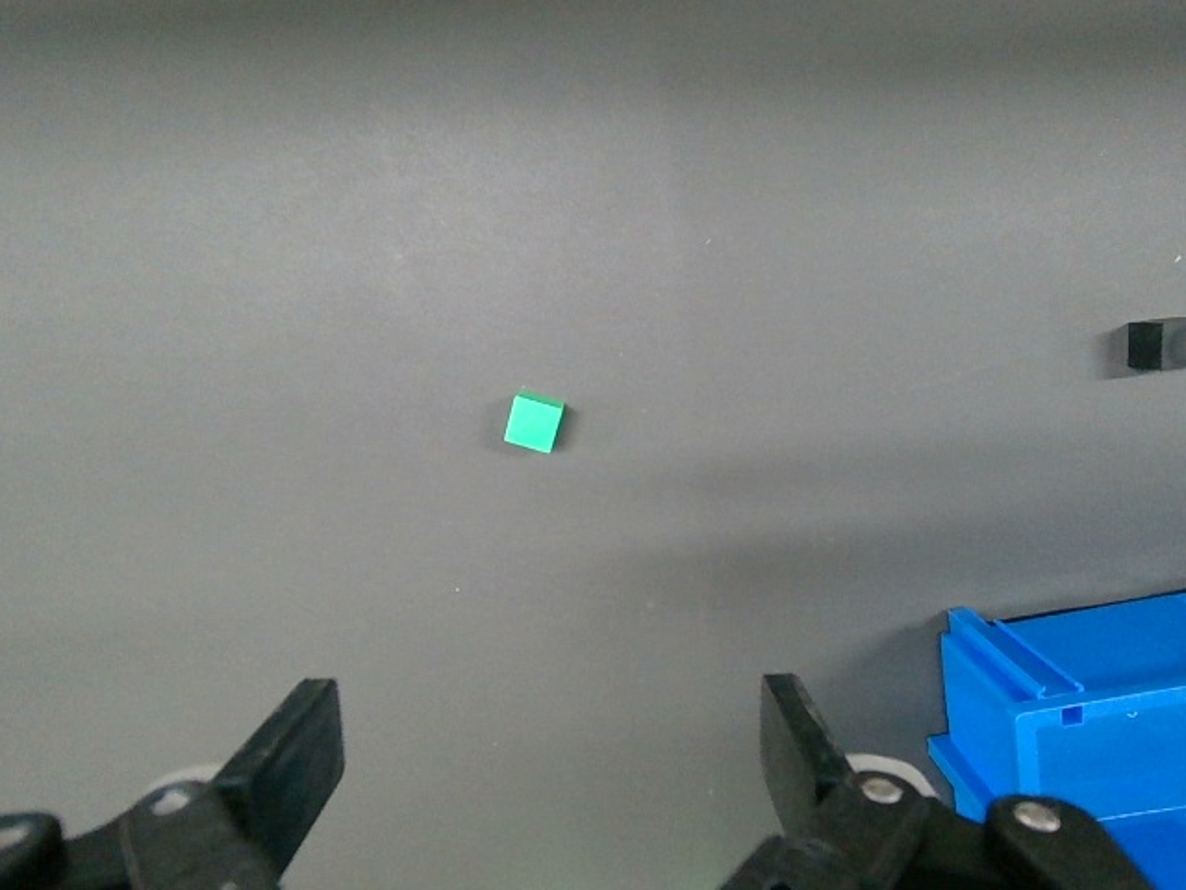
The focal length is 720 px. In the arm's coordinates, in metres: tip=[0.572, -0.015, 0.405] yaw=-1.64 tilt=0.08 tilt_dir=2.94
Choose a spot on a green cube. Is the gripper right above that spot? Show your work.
Green cube: at (532, 425)
Where the gripper would land: (591, 445)
Error right in the image ≈ -0.044 m
Error up in the image ≈ 0.019 m
Image right, in the arm's axes = (cos(yaw), sin(yaw)) = (cos(-1.64), sin(-1.64)) = (-0.069, -0.998)
Image up, in the arm's axes = (-sin(yaw), cos(yaw)) = (0.998, -0.069)
Move = error right × image right + error up × image up = -0.044 × (-0.069, -0.998) + 0.019 × (0.998, -0.069) = (0.022, 0.043) m
Target = tip + move = (0.572, -0.015) + (0.022, 0.043) = (0.594, 0.028) m
Distance to move = √(0.022² + 0.043²) = 0.048 m
Lined up (within 0.02 m)? 0.048 ≥ 0.02, so no
